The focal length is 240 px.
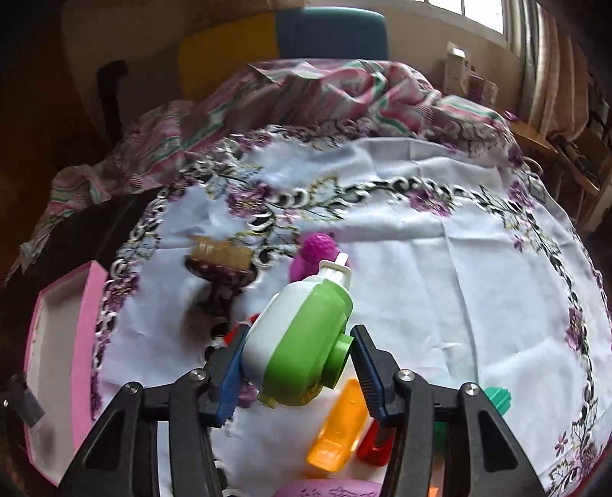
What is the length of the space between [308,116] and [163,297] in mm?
380

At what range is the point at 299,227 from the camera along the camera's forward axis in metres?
0.247

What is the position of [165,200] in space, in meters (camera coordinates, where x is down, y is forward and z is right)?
(-0.105, 0.314, -0.211)

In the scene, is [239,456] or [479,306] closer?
[239,456]

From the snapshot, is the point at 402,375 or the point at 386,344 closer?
the point at 402,375

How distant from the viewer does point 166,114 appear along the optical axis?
503 mm

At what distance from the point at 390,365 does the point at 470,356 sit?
0.136 m

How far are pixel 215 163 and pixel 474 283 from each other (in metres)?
0.386

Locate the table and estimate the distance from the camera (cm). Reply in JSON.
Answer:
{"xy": [440, 291], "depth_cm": 19.0}

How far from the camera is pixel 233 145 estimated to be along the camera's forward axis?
340 millimetres

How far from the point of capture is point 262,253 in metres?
0.235

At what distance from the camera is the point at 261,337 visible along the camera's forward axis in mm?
88

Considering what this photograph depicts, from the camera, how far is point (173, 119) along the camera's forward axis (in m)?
0.498

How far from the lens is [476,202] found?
25.2 cm

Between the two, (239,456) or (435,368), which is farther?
(435,368)

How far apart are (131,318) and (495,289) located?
1.262 feet

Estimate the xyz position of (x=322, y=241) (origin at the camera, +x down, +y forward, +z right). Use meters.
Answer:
(-0.020, 0.186, 0.017)

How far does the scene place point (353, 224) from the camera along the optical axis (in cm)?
23.9
